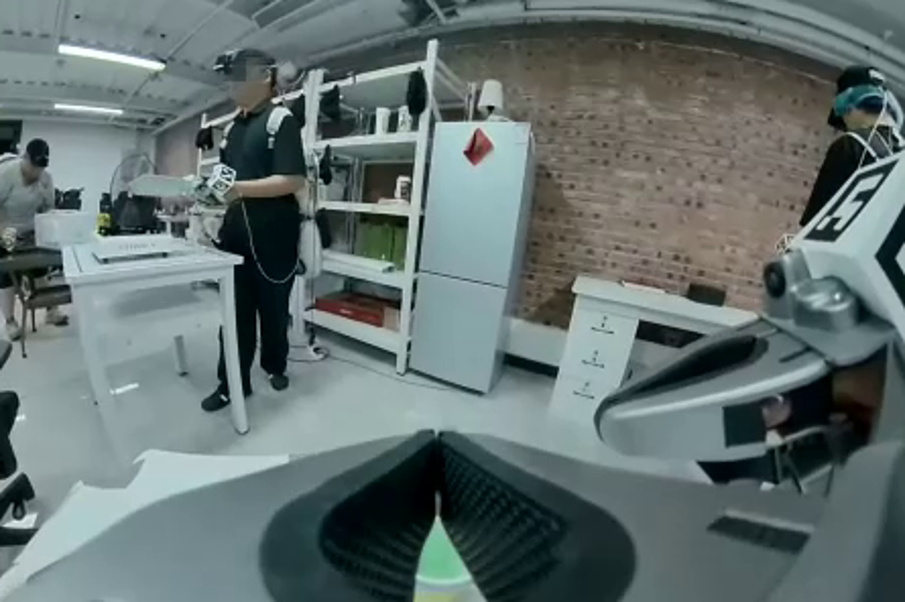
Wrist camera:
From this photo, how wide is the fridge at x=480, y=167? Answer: 54.1 cm
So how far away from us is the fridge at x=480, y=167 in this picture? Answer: 149.4 cm
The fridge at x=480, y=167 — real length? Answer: 144.0 cm
